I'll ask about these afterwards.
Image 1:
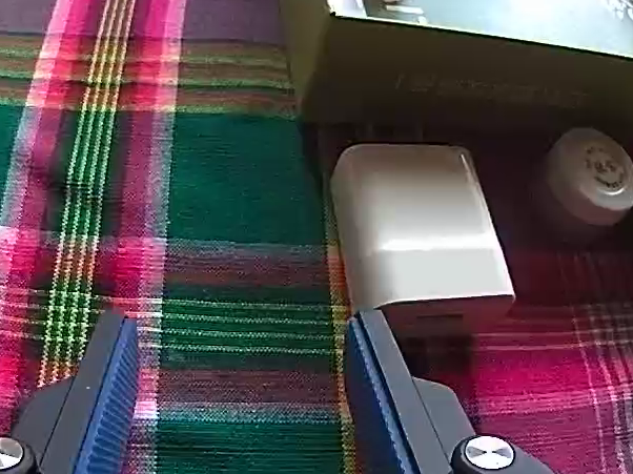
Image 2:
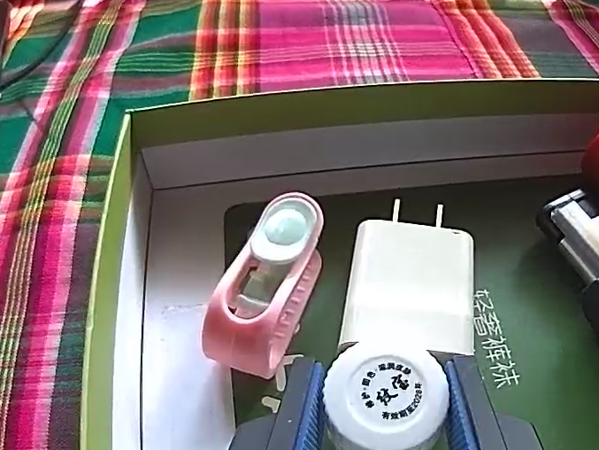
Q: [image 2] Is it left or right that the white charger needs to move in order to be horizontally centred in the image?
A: Left
